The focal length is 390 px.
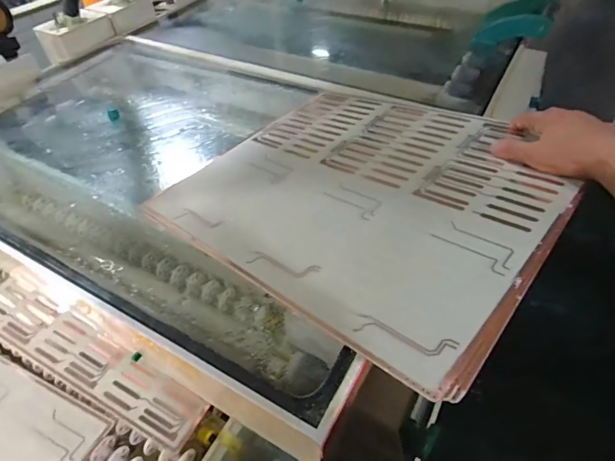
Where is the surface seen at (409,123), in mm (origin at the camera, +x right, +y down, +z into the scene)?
(162, -169, 636)

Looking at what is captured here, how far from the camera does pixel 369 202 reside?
503mm

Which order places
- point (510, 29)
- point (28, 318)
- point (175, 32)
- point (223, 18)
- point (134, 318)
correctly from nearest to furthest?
1. point (134, 318)
2. point (28, 318)
3. point (510, 29)
4. point (175, 32)
5. point (223, 18)

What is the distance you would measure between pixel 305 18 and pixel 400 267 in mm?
1286

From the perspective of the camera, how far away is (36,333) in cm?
63.0

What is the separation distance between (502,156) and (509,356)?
879 mm

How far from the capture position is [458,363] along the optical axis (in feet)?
1.06

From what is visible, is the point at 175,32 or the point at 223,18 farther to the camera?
the point at 223,18

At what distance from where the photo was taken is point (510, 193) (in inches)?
18.66

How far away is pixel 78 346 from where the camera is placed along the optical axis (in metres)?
0.63

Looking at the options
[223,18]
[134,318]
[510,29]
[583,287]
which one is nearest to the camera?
[134,318]

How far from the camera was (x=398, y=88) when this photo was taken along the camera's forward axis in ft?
3.17

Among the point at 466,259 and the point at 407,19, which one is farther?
the point at 407,19

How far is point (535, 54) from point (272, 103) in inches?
30.23

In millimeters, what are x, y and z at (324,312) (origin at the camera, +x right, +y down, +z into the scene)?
(17, 83, 383)

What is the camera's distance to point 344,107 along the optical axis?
0.71 meters

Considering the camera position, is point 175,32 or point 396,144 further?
point 175,32

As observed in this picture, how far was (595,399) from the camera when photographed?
102.8 cm

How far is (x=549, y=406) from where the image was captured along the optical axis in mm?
1165

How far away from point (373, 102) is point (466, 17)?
0.93 meters

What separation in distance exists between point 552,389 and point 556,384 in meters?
0.04

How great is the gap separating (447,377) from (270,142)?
0.47 meters

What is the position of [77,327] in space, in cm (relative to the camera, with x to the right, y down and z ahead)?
(-41.5, 17.6, 66.8)
